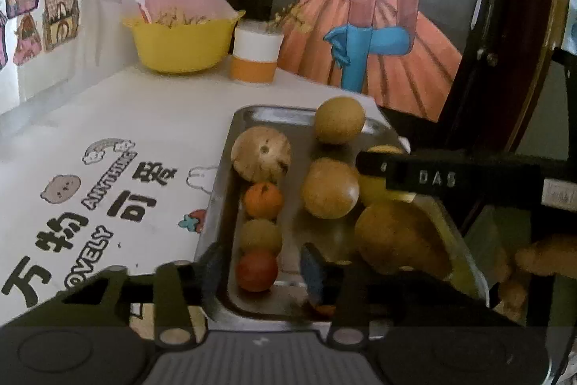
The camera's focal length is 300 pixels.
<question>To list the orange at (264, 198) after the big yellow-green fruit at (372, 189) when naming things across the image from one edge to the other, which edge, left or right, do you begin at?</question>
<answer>right</answer>
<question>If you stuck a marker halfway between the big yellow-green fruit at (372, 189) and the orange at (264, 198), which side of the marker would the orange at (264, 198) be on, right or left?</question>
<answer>left</answer>
